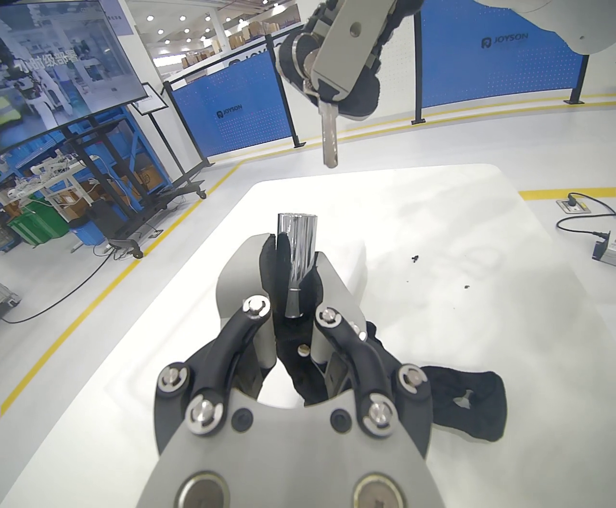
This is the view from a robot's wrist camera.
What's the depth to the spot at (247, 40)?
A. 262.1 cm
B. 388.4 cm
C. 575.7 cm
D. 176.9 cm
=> A.
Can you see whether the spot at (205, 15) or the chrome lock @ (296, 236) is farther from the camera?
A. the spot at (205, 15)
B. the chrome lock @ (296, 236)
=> A.
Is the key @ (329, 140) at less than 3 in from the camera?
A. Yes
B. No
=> B.
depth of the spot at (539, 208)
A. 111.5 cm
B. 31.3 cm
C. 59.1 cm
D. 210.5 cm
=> A.
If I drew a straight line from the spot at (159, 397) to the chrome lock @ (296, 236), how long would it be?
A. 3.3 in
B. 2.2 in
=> A.
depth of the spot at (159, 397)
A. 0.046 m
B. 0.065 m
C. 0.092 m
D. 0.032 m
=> B.
